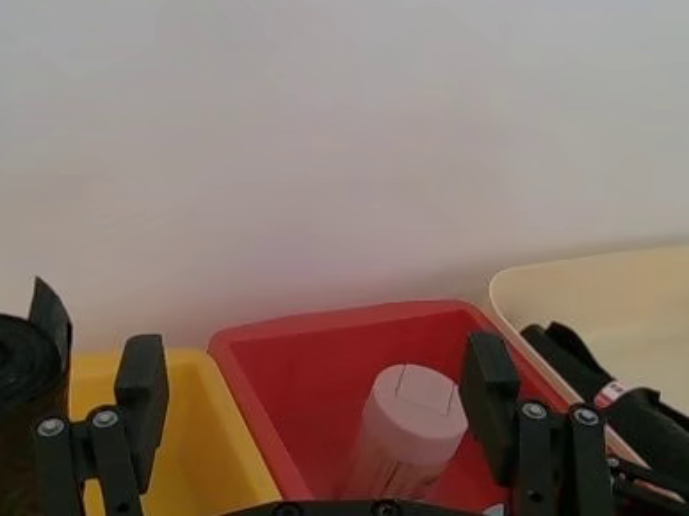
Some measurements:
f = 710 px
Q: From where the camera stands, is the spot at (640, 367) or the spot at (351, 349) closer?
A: The spot at (351, 349).
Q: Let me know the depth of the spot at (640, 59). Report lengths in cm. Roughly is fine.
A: Roughly 48 centimeters.
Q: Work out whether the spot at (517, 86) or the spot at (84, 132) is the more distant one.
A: The spot at (517, 86).
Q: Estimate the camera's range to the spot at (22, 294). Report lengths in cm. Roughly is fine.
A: Roughly 36 centimeters.
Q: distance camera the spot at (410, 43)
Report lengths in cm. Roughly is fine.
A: Roughly 39 centimeters.
